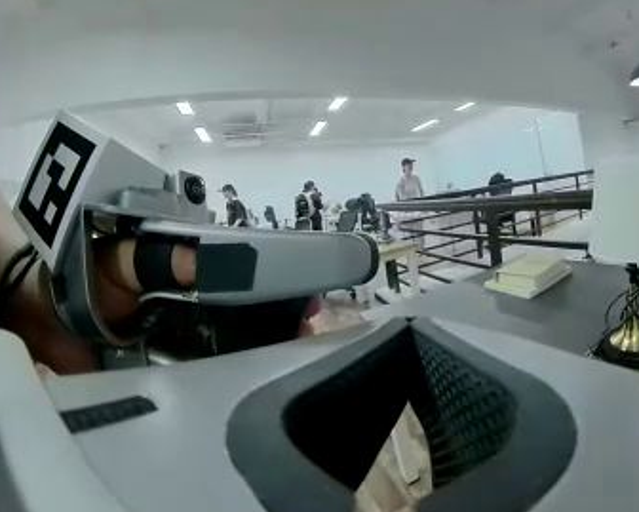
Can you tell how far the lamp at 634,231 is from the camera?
Its depth is about 275 mm.
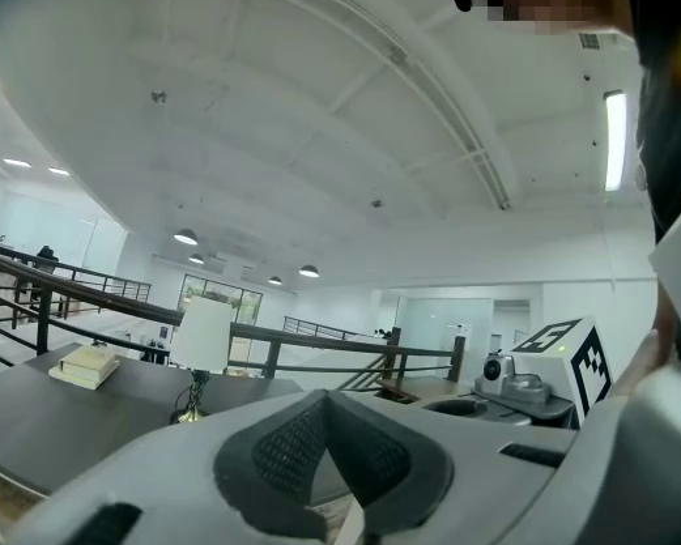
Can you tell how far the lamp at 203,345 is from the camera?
Its depth is about 419 mm.
